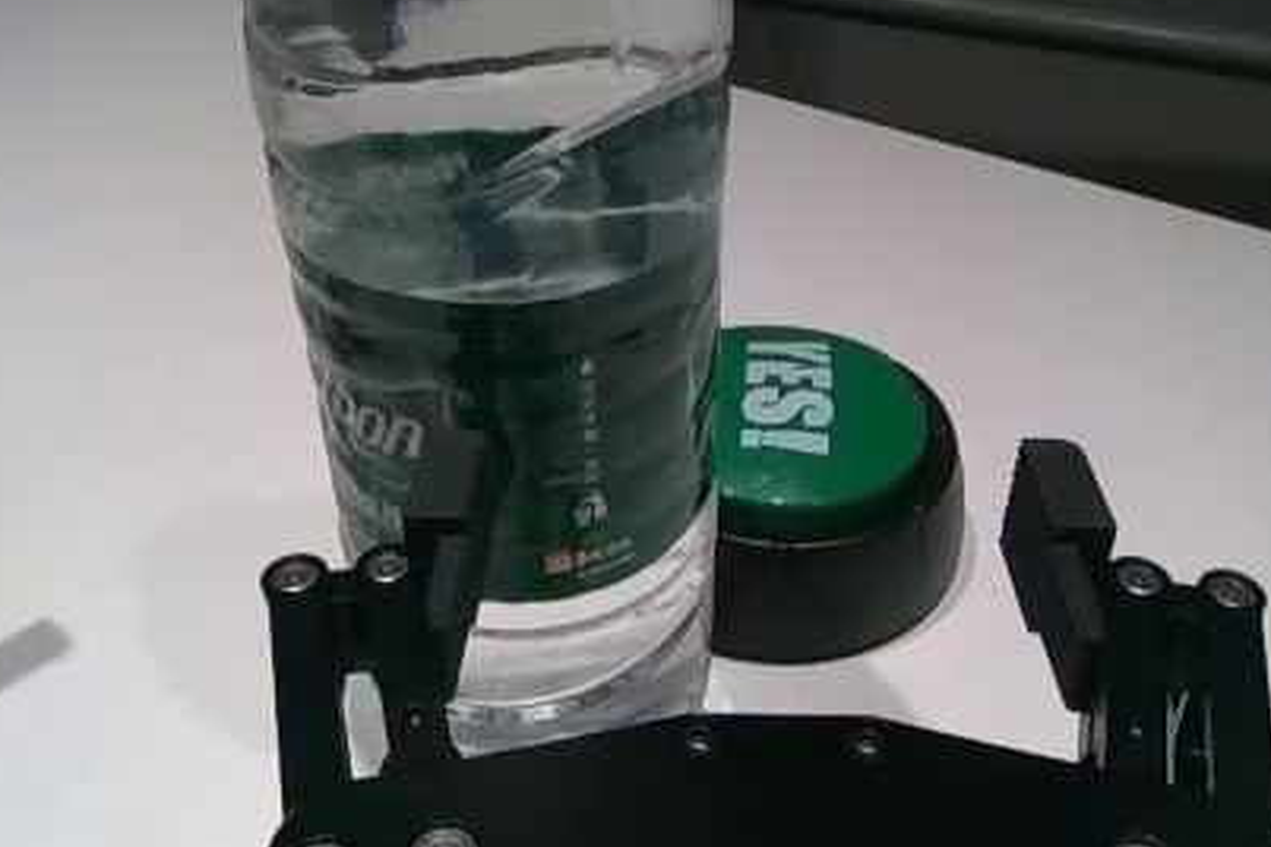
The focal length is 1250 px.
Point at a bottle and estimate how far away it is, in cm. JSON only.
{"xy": [485, 273], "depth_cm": 14.3}
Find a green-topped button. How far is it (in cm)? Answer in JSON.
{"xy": [826, 472], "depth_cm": 23.9}
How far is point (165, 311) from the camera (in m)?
0.348
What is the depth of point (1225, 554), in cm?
27.7
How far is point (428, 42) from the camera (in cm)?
12.8
